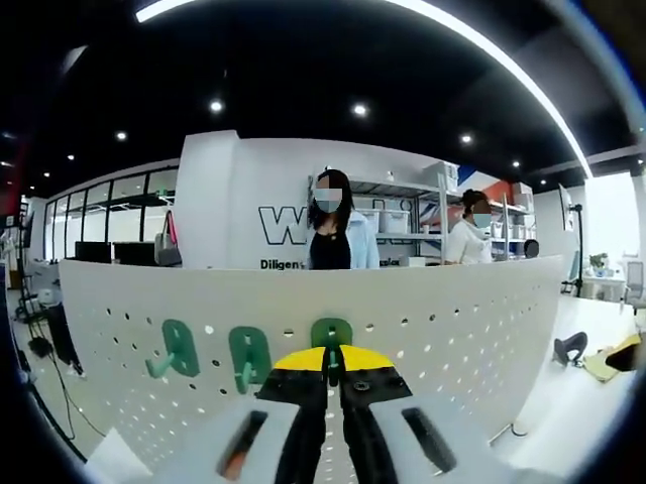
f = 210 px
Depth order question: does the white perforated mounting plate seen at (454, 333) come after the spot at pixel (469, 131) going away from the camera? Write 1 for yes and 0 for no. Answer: 0
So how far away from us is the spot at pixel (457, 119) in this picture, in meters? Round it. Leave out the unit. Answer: 2.2
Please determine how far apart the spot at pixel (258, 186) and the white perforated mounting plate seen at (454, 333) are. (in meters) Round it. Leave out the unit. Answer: 2.6
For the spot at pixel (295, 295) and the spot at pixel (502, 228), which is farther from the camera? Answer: spot at pixel (502, 228)
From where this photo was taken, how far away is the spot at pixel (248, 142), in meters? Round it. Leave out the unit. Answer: 2.4
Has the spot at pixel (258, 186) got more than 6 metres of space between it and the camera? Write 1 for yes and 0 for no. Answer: 0
